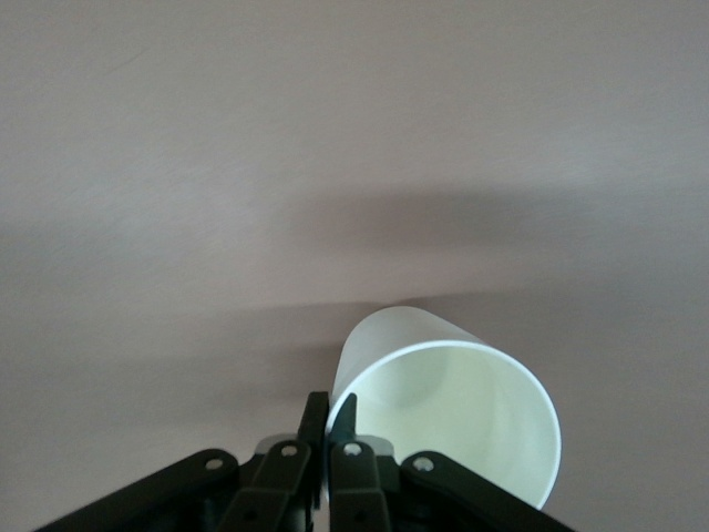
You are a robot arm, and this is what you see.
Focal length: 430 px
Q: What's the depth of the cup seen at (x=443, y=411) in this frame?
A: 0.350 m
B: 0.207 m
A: B
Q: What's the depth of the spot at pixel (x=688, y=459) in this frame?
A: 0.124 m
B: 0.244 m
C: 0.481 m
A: B
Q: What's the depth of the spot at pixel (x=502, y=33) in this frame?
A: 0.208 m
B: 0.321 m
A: A
